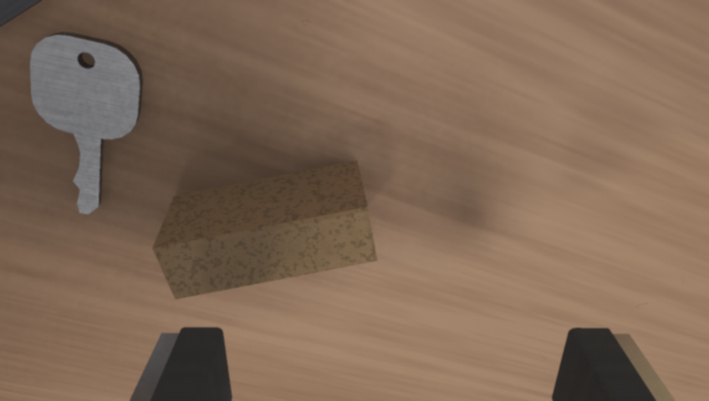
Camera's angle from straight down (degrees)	31°
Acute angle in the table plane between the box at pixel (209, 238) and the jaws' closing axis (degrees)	10°
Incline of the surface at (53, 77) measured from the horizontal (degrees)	0°
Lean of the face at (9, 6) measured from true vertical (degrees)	90°
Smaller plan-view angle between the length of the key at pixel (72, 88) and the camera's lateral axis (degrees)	75°
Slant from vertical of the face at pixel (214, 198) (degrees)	0°
